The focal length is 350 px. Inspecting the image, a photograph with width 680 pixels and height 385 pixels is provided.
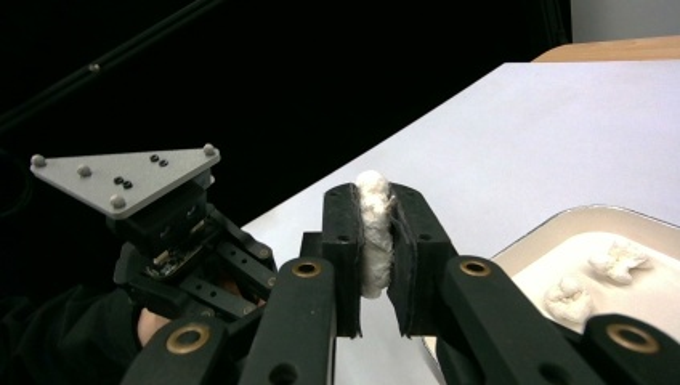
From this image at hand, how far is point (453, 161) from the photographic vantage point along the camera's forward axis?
394 mm

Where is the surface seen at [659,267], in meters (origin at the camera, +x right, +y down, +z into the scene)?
(0.176, 0.040, 0.189)

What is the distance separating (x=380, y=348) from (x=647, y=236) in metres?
0.174

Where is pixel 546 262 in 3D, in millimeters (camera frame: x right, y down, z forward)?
(137, 45, 227)

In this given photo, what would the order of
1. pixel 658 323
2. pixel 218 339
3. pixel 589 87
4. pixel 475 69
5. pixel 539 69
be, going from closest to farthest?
pixel 218 339 → pixel 658 323 → pixel 589 87 → pixel 539 69 → pixel 475 69

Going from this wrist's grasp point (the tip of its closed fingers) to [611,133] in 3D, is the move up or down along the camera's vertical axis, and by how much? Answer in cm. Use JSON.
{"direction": "up", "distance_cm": 6.0}

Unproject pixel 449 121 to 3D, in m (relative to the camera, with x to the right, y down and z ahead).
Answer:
(0.156, -0.101, 0.486)

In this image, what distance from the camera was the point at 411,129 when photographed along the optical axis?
529 mm

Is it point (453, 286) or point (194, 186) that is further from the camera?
point (194, 186)

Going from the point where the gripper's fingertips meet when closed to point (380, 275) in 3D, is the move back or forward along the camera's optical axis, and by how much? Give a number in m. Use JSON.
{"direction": "back", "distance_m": 0.018}

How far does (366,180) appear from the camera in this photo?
116mm

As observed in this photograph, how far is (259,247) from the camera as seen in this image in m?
0.223

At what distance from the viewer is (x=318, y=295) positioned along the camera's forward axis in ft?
0.215

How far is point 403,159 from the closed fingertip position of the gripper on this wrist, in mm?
359

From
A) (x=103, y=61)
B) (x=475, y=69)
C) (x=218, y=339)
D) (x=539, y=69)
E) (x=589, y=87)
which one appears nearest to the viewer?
(x=218, y=339)

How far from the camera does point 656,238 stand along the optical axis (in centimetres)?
19.4

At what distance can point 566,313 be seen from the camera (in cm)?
18.5

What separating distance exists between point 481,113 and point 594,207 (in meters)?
0.261

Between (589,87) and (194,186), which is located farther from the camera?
(589,87)

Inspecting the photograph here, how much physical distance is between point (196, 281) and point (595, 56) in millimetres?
570

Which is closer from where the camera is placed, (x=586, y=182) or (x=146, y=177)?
(x=146, y=177)

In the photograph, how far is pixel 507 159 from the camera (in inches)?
13.56

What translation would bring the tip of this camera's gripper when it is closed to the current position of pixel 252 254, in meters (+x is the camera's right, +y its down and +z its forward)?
(-0.063, 0.030, 0.106)

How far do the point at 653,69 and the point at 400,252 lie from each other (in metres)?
0.416

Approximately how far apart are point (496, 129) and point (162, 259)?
1.203 feet

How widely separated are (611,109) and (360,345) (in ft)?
1.036

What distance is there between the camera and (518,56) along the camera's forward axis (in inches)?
42.94
